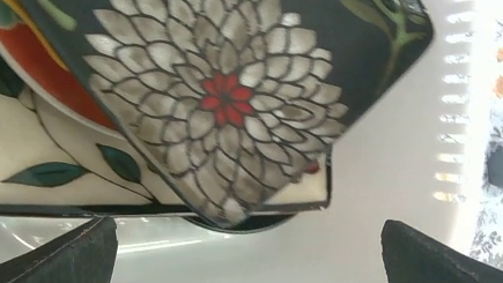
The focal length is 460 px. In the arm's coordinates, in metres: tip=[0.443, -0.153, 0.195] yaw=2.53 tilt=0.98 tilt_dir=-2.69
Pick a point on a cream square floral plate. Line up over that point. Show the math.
Cream square floral plate: at (31, 154)
Going straight down, the gripper lands at: (127, 197)
Error right in the picture ≈ -0.043 m
Error up in the picture ≈ 0.023 m
Picture right, in the arm's axes = (cos(yaw), sin(yaw)) = (cos(2.53), sin(2.53)) = (-0.819, 0.574)
Picture up, in the arm's axes = (-sin(yaw), cos(yaw)) = (-0.574, -0.819)
Move = error right × picture right + error up × picture up = -0.043 × (-0.819, 0.574) + 0.023 × (-0.574, -0.819) = (0.022, -0.044) m
Target = tip + move = (0.443, -0.153) + (0.022, -0.044) = (0.465, -0.197) m
Distance to move = √(0.022² + (-0.044)²) = 0.049 m
Lined up to begin with (within 0.02 m)? 0.049 ≥ 0.02, so no
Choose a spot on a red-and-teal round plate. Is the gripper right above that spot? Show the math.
Red-and-teal round plate: at (31, 50)
Going straight down, the gripper lands at: (127, 197)
Error right in the picture ≈ -0.045 m
Error up in the picture ≈ 0.071 m
Picture right, in the arm's axes = (cos(yaw), sin(yaw)) = (cos(2.53), sin(2.53)) = (-0.819, 0.574)
Picture up, in the arm's axes = (-sin(yaw), cos(yaw)) = (-0.574, -0.819)
Move = error right × picture right + error up × picture up = -0.045 × (-0.819, 0.574) + 0.071 × (-0.574, -0.819) = (-0.004, -0.084) m
Target = tip + move = (0.443, -0.153) + (-0.004, -0.084) = (0.439, -0.237) m
Distance to move = √((-0.004)² + (-0.084)²) = 0.084 m
Lined up (within 0.02 m)? 0.084 ≥ 0.02, so no
